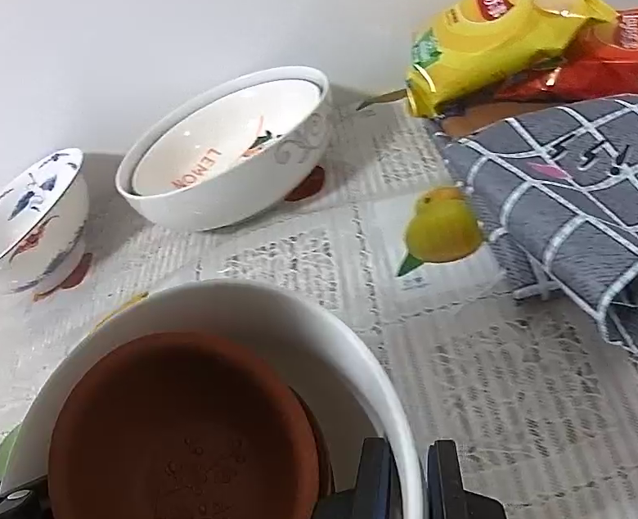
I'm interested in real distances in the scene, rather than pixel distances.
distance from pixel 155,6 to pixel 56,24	11.3 centimetres
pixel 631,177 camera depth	26.6 centimetres
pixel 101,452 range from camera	12.0 centimetres
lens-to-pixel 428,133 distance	42.2 centimetres
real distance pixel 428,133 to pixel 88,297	33.3 centimetres
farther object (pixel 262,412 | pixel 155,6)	pixel 155,6
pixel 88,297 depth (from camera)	42.6 centimetres
